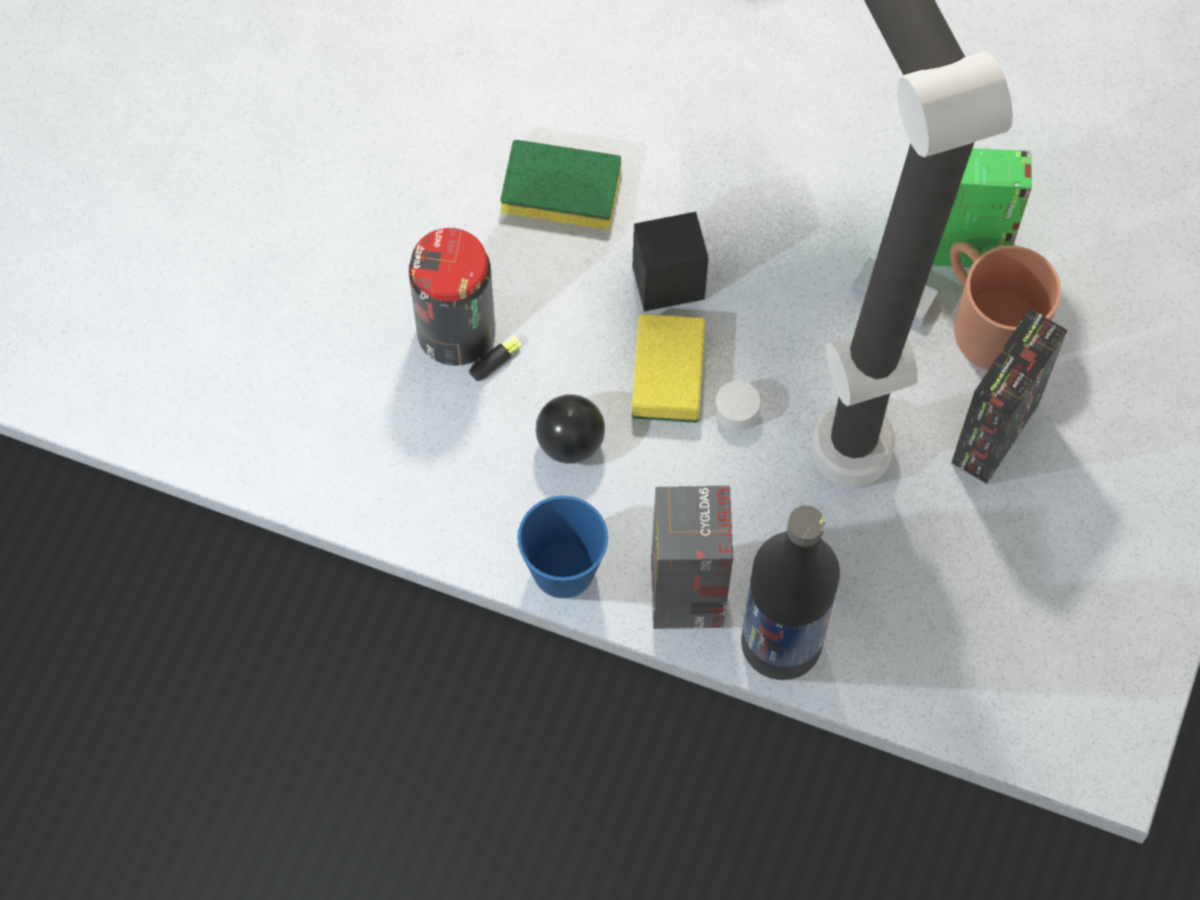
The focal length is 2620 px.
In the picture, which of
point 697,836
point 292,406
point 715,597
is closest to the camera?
point 715,597

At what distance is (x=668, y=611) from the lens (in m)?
2.393

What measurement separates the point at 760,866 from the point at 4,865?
0.859 metres

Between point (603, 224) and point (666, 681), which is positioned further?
point (666, 681)

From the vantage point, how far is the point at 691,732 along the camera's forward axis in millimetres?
3037

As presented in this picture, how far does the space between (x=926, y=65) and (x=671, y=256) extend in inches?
25.92

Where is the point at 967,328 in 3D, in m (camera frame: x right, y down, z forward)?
(0.352, -0.116, 2.506)

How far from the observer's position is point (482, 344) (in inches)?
99.17

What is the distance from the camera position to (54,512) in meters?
3.142

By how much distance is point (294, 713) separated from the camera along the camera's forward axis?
9.987 feet

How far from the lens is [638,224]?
2.502 m

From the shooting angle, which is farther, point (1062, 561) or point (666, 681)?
point (666, 681)

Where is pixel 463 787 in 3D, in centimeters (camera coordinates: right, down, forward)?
(-15.7, 38.8, 301.0)

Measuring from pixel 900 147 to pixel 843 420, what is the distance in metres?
0.372

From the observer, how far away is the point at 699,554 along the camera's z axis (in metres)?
2.273

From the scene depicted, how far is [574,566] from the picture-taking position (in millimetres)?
2458

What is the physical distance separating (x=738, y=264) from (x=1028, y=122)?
339mm
